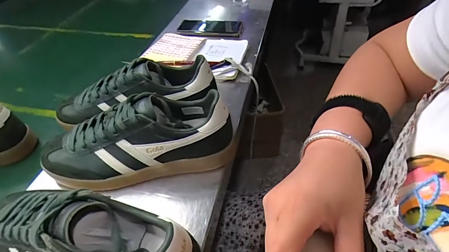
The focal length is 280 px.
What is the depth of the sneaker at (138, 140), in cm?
37.2
